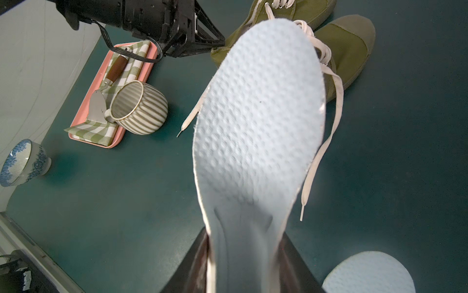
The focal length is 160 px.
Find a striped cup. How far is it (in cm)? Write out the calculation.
Location: (137, 110)
Edge pixels: (114, 96), (165, 120)
Apparent span = sqrt((165 - 114)^2 + (120 - 96)^2) = 56 px
Physical span: about 11.7 cm
Depth = focal length * physical span / apparent span = 160 * 11.7 / 56 = 33.4 cm
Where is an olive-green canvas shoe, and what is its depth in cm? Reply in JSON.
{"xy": [312, 11], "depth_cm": 31.4}
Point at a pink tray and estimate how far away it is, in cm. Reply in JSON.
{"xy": [82, 114], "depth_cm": 49.3}
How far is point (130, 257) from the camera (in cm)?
30.8
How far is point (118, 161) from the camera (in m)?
0.397
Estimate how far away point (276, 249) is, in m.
0.070
